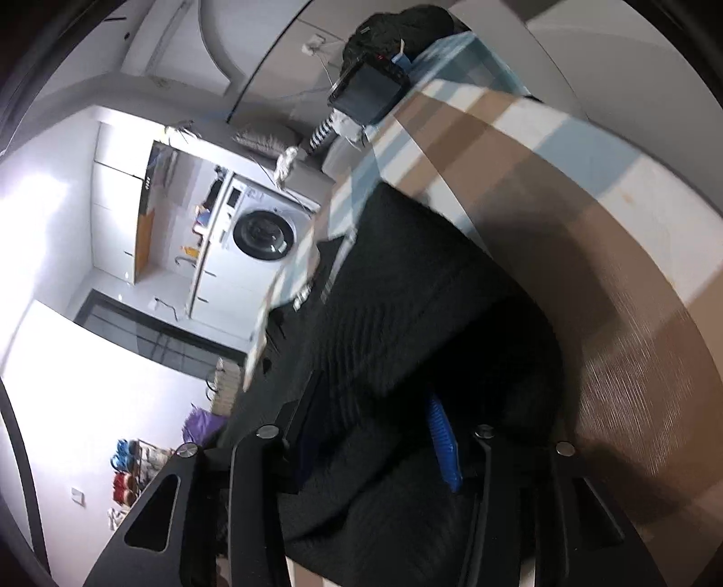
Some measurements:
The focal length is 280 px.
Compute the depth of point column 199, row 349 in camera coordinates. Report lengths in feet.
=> 8.4 ft
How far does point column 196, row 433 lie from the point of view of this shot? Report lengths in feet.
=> 4.7 ft
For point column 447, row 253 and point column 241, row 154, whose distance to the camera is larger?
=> point column 241, row 154
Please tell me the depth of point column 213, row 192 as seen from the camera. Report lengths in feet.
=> 6.4 ft
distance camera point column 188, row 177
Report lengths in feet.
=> 6.6 ft
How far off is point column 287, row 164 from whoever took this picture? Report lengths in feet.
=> 5.3 ft
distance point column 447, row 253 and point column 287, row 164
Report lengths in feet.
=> 6.2 ft
